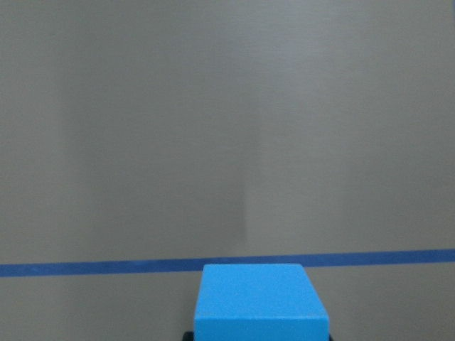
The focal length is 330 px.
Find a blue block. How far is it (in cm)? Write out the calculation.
Location: (249, 302)
Edge pixels: (197, 302), (320, 302)
Apparent span = 320 - 197 = 123 px
Real span ≈ 5.3 cm
Distance = focal length · real span / apparent span = 330 · 5.3 / 123 = 14.2 cm
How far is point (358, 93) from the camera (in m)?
0.255
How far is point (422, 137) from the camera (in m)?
0.253
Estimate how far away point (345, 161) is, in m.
0.255
